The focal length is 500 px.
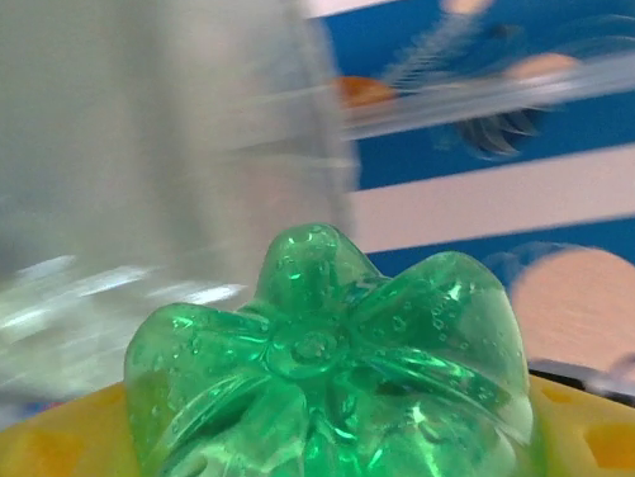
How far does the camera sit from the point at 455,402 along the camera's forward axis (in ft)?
0.24

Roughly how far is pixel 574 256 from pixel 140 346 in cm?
80.4

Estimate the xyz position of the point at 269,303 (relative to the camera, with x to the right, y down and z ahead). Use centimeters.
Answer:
(-0.8, 1.1, 8.8)

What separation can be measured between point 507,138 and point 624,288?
293 mm

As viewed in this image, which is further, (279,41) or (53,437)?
(279,41)

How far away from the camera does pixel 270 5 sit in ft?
1.03

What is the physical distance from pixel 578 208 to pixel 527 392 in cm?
79.4

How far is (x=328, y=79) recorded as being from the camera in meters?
0.36

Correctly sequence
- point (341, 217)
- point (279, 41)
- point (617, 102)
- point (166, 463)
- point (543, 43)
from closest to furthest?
1. point (166, 463)
2. point (279, 41)
3. point (341, 217)
4. point (543, 43)
5. point (617, 102)

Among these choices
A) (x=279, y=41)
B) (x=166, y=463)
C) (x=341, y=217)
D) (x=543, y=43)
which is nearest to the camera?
(x=166, y=463)

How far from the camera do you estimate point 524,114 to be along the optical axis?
81.8 cm

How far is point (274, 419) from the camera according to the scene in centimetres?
7.2

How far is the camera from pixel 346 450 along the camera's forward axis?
0.227 feet

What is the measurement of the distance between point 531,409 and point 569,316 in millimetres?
764

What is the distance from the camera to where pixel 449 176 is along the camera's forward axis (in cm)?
83.3

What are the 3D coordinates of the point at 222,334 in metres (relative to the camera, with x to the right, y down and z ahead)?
(-0.015, 0.015, 0.082)

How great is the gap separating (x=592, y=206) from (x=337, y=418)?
82.2 centimetres

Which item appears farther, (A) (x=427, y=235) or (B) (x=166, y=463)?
(A) (x=427, y=235)

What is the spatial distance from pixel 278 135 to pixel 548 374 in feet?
0.77

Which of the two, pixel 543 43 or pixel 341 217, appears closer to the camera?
pixel 341 217

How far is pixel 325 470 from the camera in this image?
69mm

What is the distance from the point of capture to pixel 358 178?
0.87m

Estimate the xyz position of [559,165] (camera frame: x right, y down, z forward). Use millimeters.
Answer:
(392, -118, 791)
